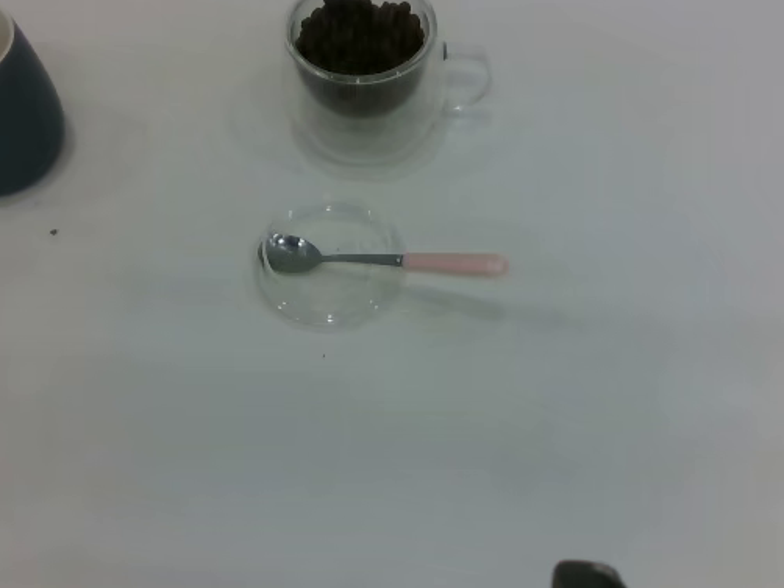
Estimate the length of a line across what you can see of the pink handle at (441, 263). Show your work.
Physical size ≈ 6.0 cm
Endpoints: (403, 263), (506, 265)
Apparent size = sqrt((506 - 403)^2 + (265 - 263)^2) = 103 px
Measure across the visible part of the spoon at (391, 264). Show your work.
Physical size ≈ 14.0 cm
Endpoints: (259, 251), (498, 275)
Apparent size = sqrt((498 - 259)^2 + (275 - 251)^2) = 240 px
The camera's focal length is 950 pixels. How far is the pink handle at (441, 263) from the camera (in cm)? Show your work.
Depth = focal length * physical size / apparent size = 950 * 6.0 / 103 = 55.3 cm
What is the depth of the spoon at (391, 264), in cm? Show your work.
Depth = focal length * physical size / apparent size = 950 * 14.0 / 240 = 55.4 cm
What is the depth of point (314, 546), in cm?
47.7
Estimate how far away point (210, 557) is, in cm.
47.5
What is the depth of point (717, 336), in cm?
53.0
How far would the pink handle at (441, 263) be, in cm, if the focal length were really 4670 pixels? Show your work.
Depth = focal length * physical size / apparent size = 4670 * 6.0 / 103 = 272.0 cm
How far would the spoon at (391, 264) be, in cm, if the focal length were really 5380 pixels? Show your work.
Depth = focal length * physical size / apparent size = 5380 * 14.0 / 240 = 313.8 cm
